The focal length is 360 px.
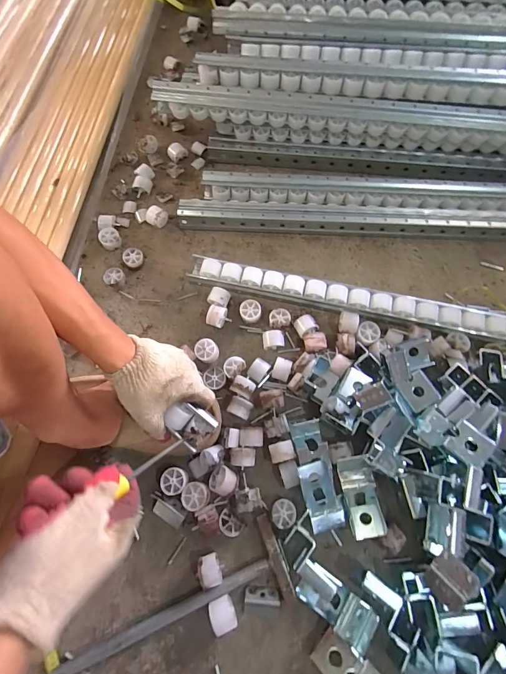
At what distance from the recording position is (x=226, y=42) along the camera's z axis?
630 mm

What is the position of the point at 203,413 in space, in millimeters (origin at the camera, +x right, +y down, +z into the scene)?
(-65, 97, 468)

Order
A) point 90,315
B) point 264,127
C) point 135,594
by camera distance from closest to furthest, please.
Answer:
point 90,315
point 135,594
point 264,127

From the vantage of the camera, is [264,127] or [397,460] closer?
[397,460]

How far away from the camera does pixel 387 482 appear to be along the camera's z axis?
0.529m

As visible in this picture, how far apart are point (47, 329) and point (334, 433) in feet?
1.363

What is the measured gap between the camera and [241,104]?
1.987 ft

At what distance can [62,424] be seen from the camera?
1.384 ft

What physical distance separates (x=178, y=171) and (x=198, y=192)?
0.211 ft

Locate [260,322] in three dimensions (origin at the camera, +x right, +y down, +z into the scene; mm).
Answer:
(13, -26, 608)

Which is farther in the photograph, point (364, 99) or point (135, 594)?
point (364, 99)

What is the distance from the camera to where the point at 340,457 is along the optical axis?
0.509 meters

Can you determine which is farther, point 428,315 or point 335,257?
point 335,257

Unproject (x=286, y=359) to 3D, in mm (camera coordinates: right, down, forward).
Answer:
(54, 34, 576)

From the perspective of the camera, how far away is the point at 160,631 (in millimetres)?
481

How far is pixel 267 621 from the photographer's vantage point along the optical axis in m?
0.481

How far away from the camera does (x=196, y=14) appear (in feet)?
2.765

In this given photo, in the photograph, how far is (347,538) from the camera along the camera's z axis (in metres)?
0.518

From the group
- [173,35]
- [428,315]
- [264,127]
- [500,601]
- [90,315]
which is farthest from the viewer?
[173,35]

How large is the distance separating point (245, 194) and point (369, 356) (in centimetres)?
37.0

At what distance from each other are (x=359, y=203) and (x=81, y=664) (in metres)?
0.780

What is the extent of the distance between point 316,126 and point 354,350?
41.4 centimetres

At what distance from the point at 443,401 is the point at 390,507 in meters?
0.167
